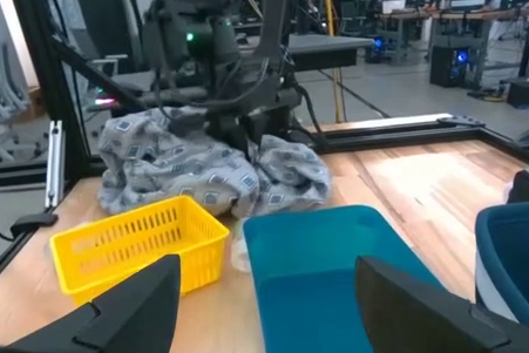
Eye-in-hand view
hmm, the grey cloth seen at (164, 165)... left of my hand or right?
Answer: That's left.
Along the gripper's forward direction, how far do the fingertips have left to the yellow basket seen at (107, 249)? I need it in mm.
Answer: Approx. 261 millimetres.
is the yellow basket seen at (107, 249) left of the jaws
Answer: yes
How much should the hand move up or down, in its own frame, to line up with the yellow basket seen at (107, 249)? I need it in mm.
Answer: Move 126 millimetres down.
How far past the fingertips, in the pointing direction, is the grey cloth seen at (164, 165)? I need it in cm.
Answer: The grey cloth seen at (164, 165): 37.8 centimetres.
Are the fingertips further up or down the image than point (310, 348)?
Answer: In the image, the fingertips appear further up.
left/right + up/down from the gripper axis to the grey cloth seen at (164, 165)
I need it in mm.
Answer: It's 106 millimetres left and 67 millimetres down in the gripper's frame.
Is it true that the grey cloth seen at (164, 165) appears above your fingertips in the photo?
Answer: Yes.
